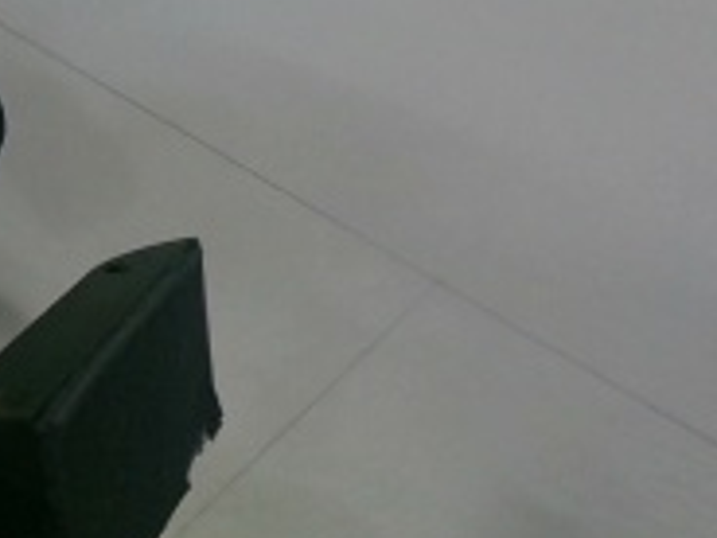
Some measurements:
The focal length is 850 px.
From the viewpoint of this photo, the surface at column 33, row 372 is 3 inches away.
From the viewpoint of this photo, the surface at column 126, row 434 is 3 inches away.
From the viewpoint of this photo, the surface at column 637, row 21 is 9 inches away.
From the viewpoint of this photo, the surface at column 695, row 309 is 7 inches away.
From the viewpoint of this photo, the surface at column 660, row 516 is 5 inches away.
